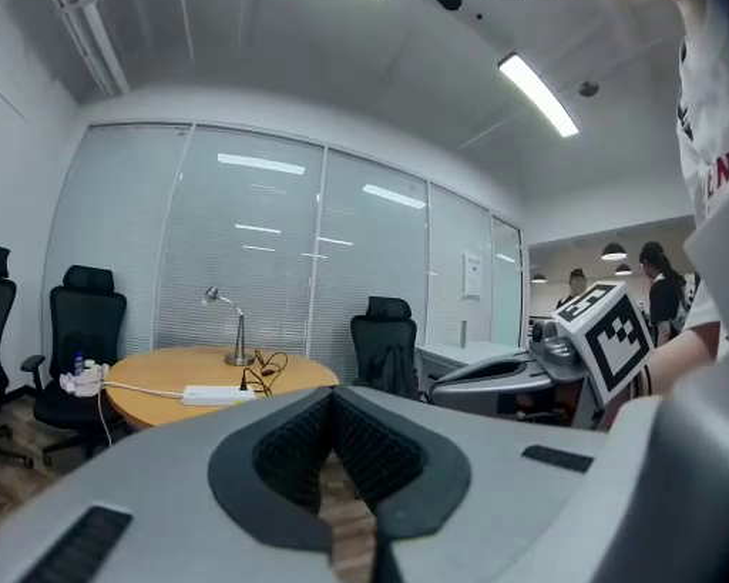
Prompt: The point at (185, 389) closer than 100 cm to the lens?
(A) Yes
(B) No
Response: A

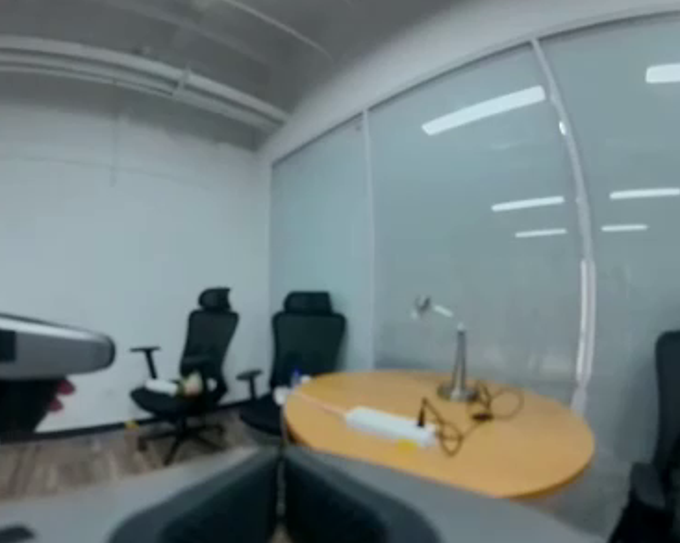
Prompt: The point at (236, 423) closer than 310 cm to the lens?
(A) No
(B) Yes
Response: B

